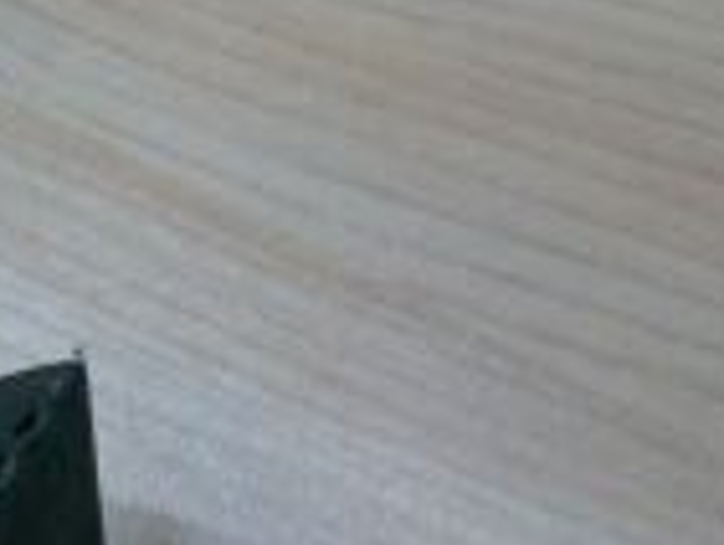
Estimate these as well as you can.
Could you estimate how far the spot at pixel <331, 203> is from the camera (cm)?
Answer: about 12.6 cm
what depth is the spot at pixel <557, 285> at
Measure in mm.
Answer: about 117 mm
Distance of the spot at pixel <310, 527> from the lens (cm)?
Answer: about 10.5 cm
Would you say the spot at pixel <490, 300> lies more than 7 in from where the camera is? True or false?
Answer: false
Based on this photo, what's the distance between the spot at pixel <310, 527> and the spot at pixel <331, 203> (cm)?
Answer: about 3.8 cm
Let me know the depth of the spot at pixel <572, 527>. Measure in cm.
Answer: about 10.2 cm
